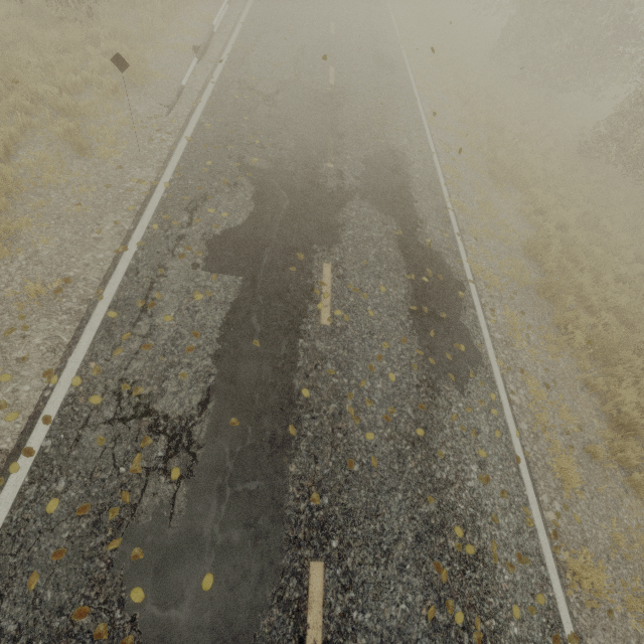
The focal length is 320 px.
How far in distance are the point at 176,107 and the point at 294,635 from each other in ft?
36.8

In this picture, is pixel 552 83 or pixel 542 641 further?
pixel 552 83

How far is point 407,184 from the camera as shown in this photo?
9203 millimetres

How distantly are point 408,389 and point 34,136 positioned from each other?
933cm

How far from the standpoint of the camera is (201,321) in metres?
5.34

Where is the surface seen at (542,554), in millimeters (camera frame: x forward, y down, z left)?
(4844, 3504, -3323)

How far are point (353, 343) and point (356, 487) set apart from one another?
233 cm

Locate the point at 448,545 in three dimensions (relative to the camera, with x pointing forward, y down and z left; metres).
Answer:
(4.50, 3.13, -1.76)

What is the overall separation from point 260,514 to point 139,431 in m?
1.94

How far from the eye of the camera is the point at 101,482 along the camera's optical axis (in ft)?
12.9

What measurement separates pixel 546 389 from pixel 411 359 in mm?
3279

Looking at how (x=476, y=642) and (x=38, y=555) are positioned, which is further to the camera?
(x=476, y=642)

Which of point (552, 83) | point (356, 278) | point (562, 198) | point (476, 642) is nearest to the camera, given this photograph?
point (476, 642)

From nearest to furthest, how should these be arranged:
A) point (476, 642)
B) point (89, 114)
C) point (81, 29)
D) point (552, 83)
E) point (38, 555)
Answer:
point (38, 555)
point (476, 642)
point (89, 114)
point (81, 29)
point (552, 83)

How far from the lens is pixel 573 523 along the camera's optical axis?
17.7ft

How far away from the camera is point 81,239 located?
5.86 m

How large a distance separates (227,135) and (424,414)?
811 centimetres

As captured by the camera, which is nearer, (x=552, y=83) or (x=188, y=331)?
(x=188, y=331)

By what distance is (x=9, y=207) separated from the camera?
5.83m

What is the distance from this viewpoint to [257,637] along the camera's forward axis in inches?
138

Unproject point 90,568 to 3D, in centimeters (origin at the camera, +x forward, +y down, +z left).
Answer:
(350, 268, 252)

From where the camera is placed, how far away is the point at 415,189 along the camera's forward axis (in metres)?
9.19

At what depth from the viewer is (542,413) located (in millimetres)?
6289
